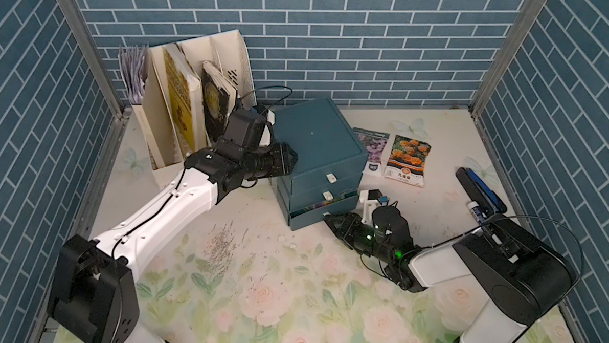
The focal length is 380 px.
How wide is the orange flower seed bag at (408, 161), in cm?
11.4
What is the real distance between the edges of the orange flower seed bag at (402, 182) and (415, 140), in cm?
15.4
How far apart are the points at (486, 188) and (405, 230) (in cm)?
42.7
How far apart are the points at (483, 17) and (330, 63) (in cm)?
43.2
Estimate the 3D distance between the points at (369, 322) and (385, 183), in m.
0.38
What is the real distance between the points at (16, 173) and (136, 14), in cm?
49.5
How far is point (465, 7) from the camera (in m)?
1.01
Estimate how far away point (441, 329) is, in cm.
81.9
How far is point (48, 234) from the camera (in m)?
0.91
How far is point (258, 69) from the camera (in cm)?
115.4
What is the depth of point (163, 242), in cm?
50.8
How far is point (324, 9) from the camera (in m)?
1.01
